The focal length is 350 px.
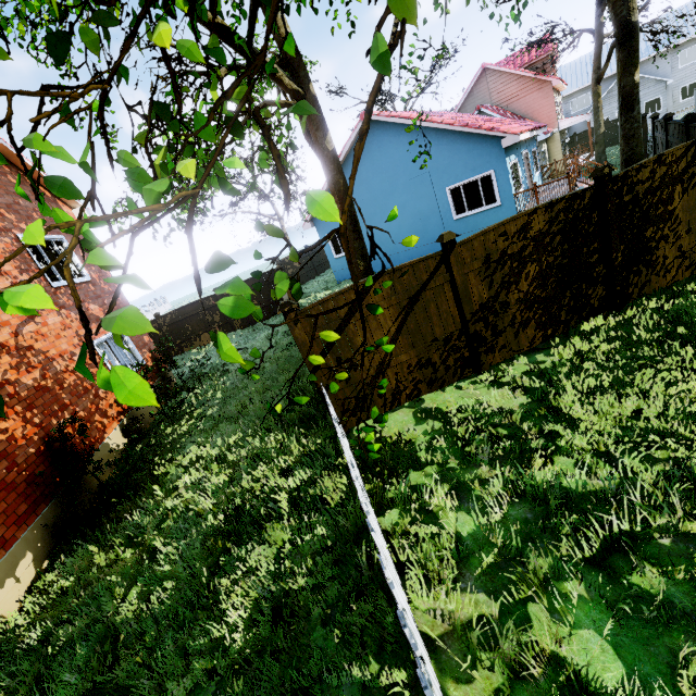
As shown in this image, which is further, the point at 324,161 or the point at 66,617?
the point at 324,161

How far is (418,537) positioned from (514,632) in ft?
4.31

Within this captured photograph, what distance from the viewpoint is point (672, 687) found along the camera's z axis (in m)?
2.24

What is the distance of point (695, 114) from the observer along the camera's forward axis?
816 centimetres

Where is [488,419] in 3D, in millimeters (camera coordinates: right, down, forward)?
(2001, 1012, 4945)

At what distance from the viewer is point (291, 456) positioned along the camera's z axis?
5.99 m

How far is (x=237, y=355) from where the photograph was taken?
3.49ft

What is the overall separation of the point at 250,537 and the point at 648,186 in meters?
8.47

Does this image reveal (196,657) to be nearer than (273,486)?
Yes

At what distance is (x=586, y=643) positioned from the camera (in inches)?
101

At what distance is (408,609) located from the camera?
2969 millimetres

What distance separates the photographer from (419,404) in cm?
620

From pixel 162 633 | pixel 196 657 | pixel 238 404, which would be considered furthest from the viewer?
pixel 238 404

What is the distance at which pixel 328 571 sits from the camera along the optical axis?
12.4ft

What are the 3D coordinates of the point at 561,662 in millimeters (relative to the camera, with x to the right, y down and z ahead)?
(1554, 2290, 2531)

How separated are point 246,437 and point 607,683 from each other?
591 centimetres

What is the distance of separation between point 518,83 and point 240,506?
33333 mm

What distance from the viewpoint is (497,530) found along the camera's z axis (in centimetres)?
345

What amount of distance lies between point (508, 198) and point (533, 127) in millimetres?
4055

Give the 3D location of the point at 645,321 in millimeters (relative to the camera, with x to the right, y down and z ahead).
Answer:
(5091, -456, 5957)

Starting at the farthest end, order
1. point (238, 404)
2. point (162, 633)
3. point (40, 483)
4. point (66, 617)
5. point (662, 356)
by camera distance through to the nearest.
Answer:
point (238, 404), point (40, 483), point (662, 356), point (66, 617), point (162, 633)

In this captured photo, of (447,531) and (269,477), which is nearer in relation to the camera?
(447,531)

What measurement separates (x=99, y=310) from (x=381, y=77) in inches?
459
